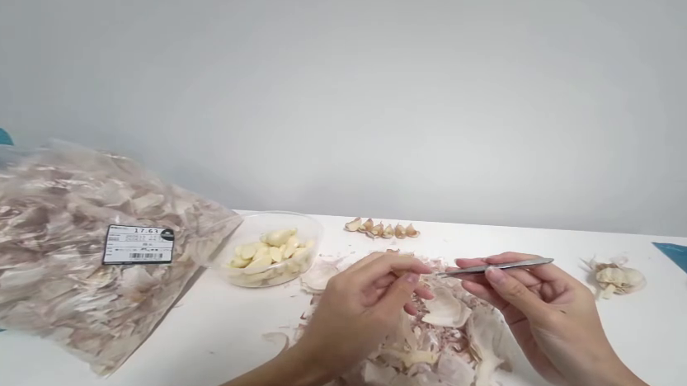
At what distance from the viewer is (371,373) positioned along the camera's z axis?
0.570ft

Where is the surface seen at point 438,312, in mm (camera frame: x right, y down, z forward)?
(93, 157, 228)

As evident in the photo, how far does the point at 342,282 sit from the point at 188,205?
0.792 feet

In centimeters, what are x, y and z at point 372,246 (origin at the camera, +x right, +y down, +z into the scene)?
(4.5, 10.7, 37.7)

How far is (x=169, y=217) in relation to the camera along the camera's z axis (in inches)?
11.95

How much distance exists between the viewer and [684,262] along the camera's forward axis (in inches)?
11.71

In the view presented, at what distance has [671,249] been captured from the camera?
32.8cm

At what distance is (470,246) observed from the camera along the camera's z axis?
0.370 metres

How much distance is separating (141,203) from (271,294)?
17.9 cm

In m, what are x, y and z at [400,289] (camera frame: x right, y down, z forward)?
(0.042, 0.095, 0.178)

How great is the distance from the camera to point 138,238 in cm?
27.1

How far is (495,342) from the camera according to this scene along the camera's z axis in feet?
0.668

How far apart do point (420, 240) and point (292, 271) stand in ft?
0.654

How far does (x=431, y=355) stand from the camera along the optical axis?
195 mm

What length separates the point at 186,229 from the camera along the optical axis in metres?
0.314
